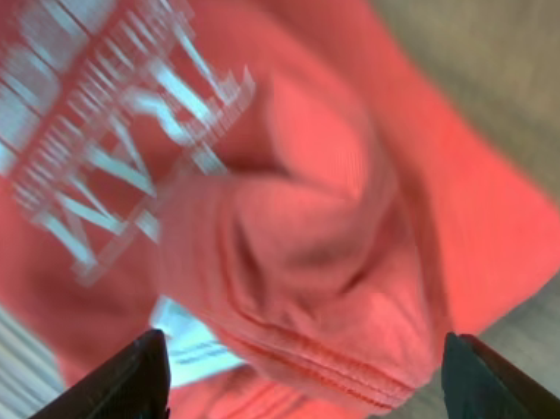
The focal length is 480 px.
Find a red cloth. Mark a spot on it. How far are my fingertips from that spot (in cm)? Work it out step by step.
Where the fingertips would meet: pixel (315, 354), depth ≈ 9.5 cm
Red cloth: pixel (160, 195), depth ≈ 16.6 cm
Ahead = object depth - fingertip depth = 16.6 - 9.5 = 7.1 cm
Right of the fingertips ≈ -5.4 cm
Down from the fingertips ≈ -2.9 cm
Distance = √(ahead² + right² + down²) = √(7.1² + (-5.4)² + (-2.9)²) = 9.4 cm
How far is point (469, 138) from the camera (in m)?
0.181
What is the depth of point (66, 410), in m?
0.061
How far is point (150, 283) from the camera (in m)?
0.165
